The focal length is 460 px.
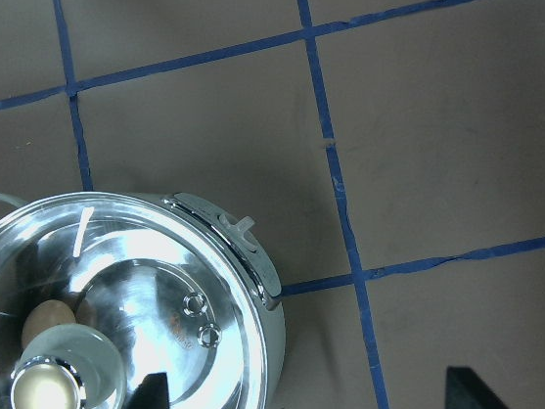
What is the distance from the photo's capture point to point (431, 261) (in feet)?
1.38

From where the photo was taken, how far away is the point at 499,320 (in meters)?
0.41

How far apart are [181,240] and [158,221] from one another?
0.068 ft

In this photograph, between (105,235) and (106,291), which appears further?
(106,291)

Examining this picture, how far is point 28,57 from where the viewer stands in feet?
1.52

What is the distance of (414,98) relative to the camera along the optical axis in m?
0.43

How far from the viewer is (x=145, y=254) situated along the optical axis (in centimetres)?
38.7

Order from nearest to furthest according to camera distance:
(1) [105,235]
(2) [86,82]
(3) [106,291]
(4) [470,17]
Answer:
1. (1) [105,235]
2. (3) [106,291]
3. (4) [470,17]
4. (2) [86,82]

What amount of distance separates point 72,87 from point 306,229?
274 mm

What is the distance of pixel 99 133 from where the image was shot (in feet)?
1.49

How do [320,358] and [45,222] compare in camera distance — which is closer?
[45,222]

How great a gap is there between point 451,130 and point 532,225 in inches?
4.45

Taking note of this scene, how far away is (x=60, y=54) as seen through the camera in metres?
0.46

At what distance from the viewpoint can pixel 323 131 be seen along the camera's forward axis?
43.5 cm

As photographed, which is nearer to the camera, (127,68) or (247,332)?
(247,332)

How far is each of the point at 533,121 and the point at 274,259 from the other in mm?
271

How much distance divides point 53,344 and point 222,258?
0.374ft

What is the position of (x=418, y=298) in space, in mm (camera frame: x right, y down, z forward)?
(135, 87, 419)

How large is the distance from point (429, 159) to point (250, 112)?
0.570ft

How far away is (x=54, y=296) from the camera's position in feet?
1.31

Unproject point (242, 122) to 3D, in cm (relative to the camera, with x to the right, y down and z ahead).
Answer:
(-2.9, -7.9, 44.2)

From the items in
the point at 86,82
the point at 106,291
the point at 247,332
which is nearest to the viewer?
the point at 247,332

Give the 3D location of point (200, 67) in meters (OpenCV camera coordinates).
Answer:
(-0.071, -0.135, 0.449)
